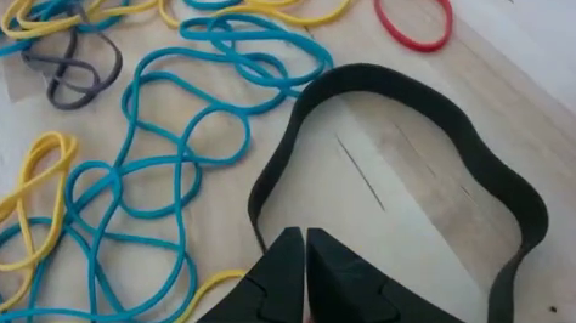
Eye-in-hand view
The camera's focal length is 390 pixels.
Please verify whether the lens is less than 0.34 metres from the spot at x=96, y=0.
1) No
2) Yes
2) Yes
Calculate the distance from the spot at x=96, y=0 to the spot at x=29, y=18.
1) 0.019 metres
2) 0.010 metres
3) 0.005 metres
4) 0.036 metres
4) 0.036 metres
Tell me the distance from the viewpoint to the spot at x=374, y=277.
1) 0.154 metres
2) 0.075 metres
2) 0.075 metres
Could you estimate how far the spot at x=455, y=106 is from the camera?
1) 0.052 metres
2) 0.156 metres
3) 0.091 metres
2) 0.156 metres
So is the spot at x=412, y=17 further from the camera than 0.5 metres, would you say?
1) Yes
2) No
2) No
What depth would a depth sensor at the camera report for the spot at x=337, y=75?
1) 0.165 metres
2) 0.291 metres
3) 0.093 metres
1) 0.165 metres
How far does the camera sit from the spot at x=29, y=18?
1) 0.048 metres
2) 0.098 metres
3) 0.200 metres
3) 0.200 metres
